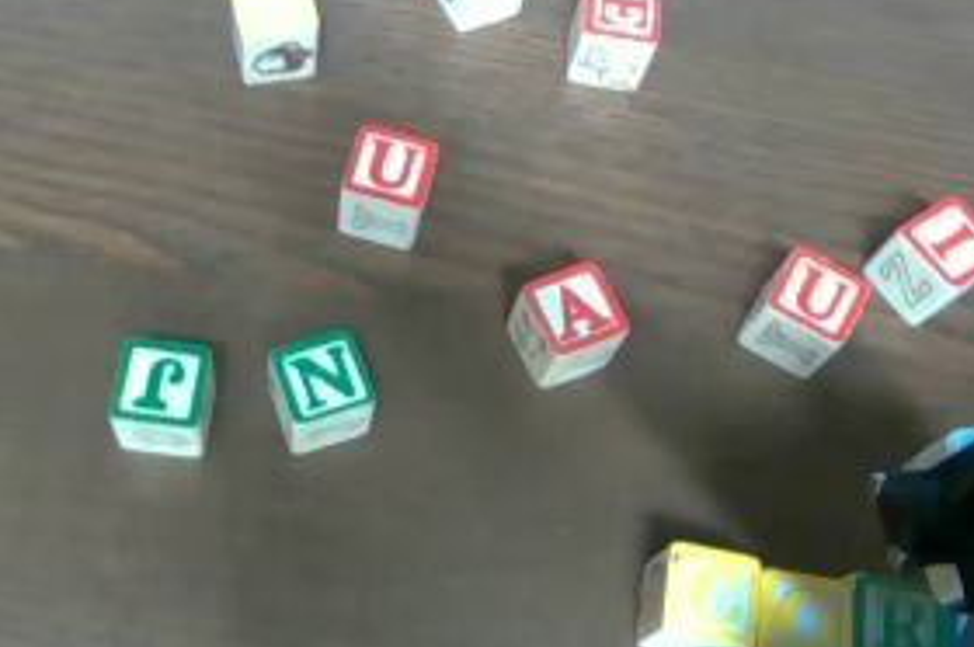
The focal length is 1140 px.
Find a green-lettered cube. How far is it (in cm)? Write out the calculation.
Location: (168, 380)
Edges: (154, 453), (170, 343)
Size in the image = √((170 − 154)² + (453 − 343)²) = 111 px
Actual size ≈ 3.8 cm
Depth = focal length × actual size ÷ size in the image = 1140 × 3.8 ÷ 111 = 39.0 cm
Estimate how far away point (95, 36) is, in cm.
46.2
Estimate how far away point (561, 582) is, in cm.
38.6
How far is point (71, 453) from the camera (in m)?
0.395
